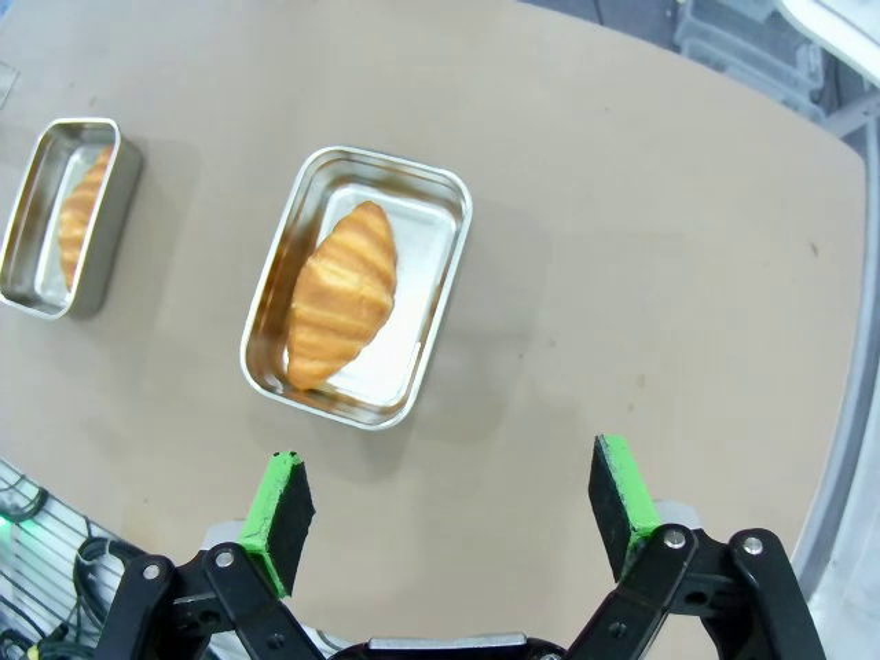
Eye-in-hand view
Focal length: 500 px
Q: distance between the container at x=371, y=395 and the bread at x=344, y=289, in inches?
I'd say 3.5 in.
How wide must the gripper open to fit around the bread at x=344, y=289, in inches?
Looks like 2.7 in.
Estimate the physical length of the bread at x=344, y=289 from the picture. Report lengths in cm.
12.6 cm.
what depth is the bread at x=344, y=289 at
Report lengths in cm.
Approximately 33.6 cm.
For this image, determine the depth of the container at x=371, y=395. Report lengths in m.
It's 0.380 m away.
